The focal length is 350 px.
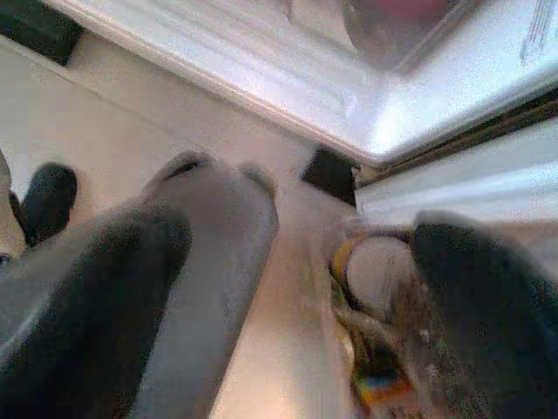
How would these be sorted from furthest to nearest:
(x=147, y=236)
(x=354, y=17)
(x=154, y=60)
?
(x=154, y=60) > (x=354, y=17) > (x=147, y=236)

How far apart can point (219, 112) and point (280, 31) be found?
15.7 centimetres

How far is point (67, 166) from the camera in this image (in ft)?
1.90

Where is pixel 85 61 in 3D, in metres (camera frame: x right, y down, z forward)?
(-0.311, -0.231, 0.565)

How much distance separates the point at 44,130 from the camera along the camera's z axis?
0.57 meters

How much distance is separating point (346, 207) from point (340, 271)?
158 millimetres

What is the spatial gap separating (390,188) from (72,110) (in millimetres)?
511

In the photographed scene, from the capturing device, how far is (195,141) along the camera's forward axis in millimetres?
566

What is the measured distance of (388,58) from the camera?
0.44 metres

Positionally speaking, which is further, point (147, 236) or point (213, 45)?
point (213, 45)

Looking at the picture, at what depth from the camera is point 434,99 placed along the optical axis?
0.36 meters

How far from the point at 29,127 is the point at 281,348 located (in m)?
0.55

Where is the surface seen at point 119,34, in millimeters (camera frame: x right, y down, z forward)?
(-223, -237, 490)

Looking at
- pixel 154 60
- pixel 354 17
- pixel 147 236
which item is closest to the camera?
pixel 147 236

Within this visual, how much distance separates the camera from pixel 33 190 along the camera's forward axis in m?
0.55

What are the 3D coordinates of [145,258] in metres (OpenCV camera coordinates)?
(-0.029, 0.011, 0.075)

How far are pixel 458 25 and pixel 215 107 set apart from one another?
344mm

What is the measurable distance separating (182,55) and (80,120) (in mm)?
231

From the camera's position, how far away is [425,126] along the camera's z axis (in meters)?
0.37

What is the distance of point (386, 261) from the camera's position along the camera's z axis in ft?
1.25

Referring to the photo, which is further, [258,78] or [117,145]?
[117,145]

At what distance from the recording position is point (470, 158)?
273mm

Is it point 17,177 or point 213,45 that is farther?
point 17,177
